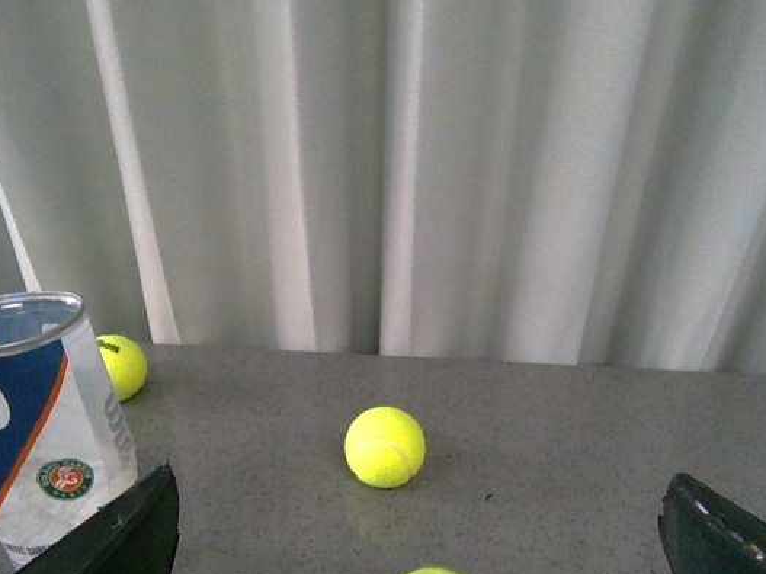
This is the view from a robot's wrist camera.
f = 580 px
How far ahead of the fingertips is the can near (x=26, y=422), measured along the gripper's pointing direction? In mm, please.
166

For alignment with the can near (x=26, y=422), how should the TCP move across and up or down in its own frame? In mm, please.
left 183, down 110

